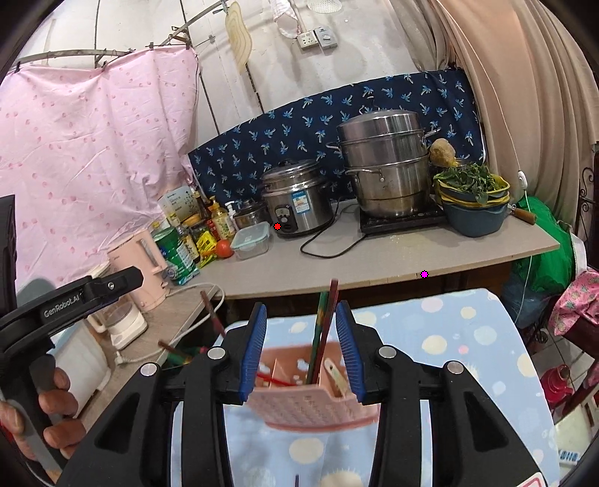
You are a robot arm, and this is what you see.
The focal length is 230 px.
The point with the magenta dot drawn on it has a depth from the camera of 19.3 inches.
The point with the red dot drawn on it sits 34.2 inches from the camera.
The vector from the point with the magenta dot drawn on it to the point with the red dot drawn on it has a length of 21.8 inches.
